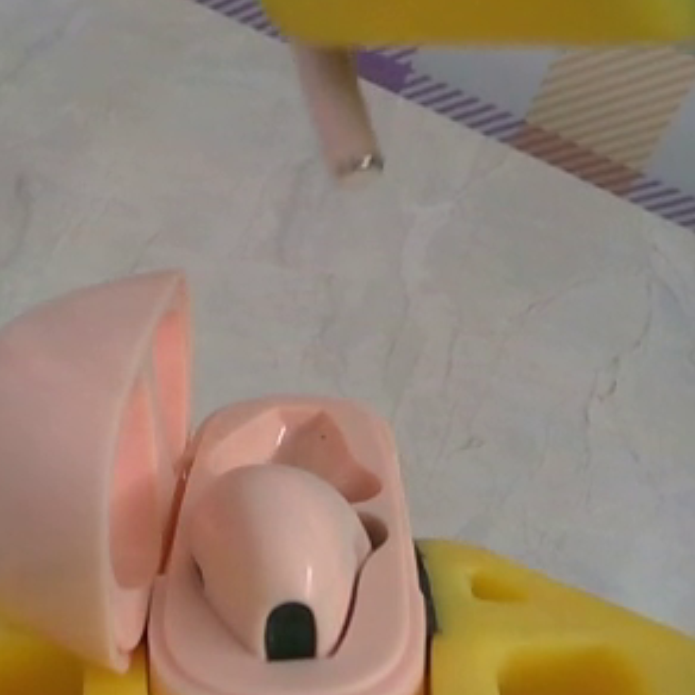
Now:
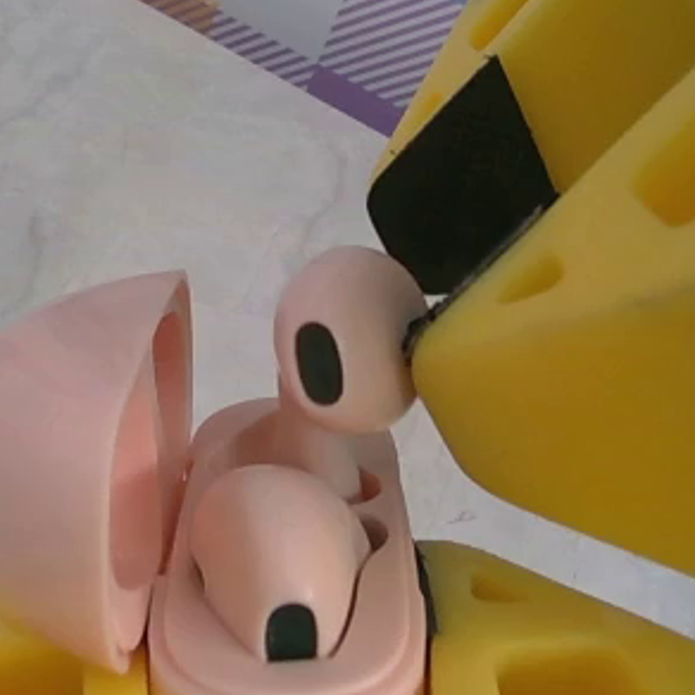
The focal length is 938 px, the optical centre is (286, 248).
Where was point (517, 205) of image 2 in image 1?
moved
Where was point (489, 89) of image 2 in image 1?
moved
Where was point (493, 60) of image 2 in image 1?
moved
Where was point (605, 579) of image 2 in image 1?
[619, 497]
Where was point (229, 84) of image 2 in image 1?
[212, 41]
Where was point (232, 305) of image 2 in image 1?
[225, 252]
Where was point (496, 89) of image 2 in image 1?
moved
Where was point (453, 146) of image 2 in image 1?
moved
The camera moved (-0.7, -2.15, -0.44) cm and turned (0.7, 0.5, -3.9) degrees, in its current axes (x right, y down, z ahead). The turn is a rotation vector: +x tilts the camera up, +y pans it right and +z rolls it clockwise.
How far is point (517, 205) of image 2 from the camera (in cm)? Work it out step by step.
In image 1: it moved, so can't triangulate
Depth ~ 10.4 cm
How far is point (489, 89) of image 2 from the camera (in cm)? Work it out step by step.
In image 1: it moved, so can't triangulate
Depth ~ 9.9 cm
